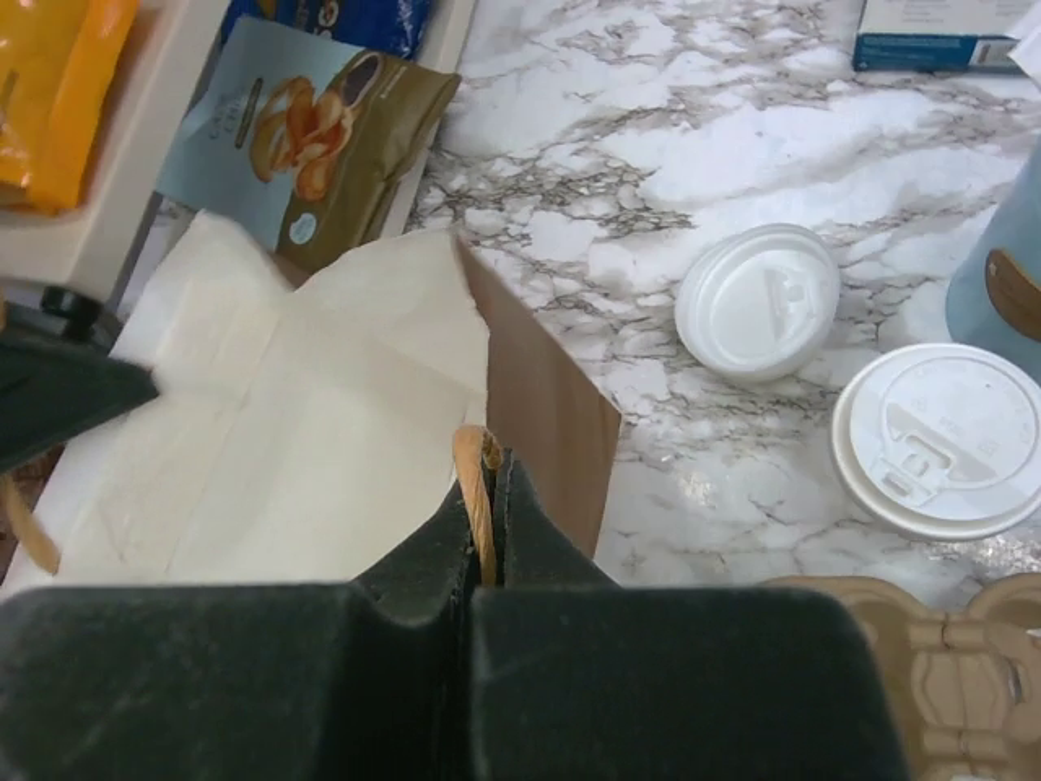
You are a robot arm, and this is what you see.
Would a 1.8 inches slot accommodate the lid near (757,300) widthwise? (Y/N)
N

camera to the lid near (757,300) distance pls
Roughly 15.1 inches

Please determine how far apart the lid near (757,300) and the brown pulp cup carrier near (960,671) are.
Roughly 8.5 inches

